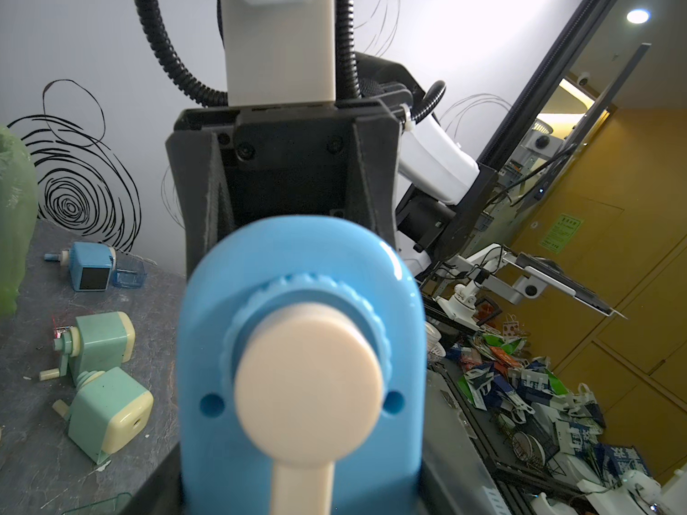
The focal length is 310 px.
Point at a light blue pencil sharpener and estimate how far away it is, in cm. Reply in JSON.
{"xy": [303, 338], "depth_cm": 5.5}
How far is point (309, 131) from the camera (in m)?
0.134
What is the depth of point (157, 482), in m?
0.070
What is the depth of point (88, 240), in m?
0.669
